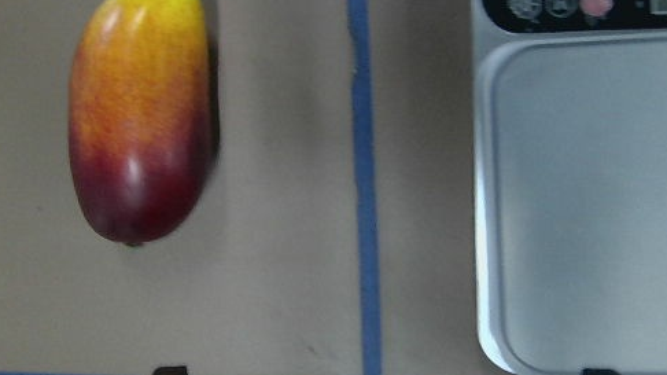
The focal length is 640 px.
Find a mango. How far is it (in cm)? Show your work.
Location: (139, 120)
Edge pixels: (69, 112), (210, 108)
Size in the image = sqrt((210 - 69)^2 + (112 - 108)^2) = 141 px
Actual size ≈ 6.6 cm
Distance from the camera = focal length * actual size / size in the image = 640 * 6.6 / 141 = 30.0 cm
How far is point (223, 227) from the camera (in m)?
0.349
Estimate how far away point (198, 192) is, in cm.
32.4
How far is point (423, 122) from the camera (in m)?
0.325
